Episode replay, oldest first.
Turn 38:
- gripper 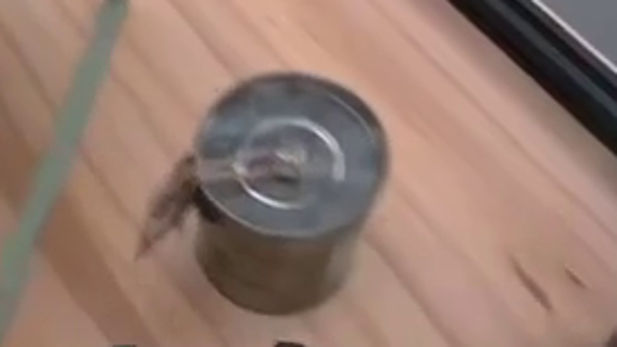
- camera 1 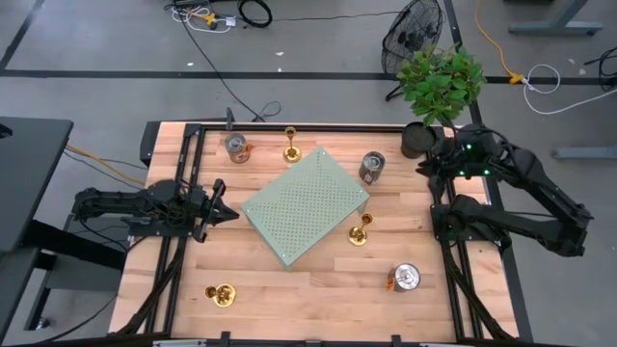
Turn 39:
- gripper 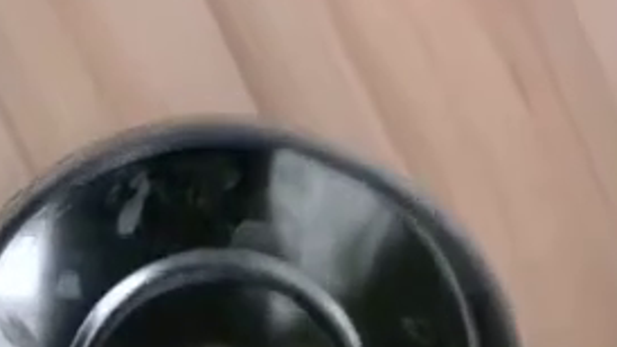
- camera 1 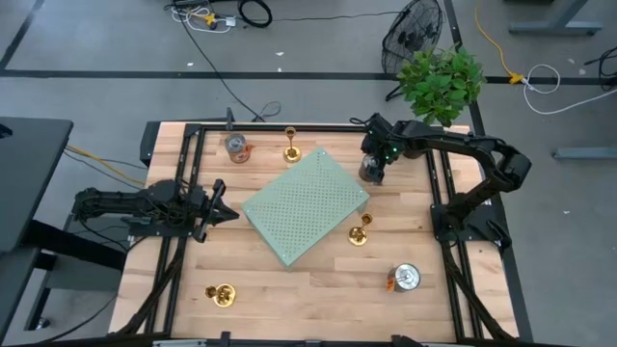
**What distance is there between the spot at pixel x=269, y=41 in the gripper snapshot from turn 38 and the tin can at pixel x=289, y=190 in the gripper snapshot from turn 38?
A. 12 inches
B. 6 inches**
B

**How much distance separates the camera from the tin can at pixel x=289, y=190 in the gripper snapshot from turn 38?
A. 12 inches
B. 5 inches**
A

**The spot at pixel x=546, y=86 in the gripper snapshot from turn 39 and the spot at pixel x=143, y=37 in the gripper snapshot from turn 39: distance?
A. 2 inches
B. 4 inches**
B

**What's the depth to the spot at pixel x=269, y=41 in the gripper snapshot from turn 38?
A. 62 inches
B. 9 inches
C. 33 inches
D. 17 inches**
D

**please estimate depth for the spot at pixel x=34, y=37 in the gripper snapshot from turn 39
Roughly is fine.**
7 inches

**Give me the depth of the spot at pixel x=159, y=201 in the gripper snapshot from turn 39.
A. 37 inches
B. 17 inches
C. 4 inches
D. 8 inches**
C

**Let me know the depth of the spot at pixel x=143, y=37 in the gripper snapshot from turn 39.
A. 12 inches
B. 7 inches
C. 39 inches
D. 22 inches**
B

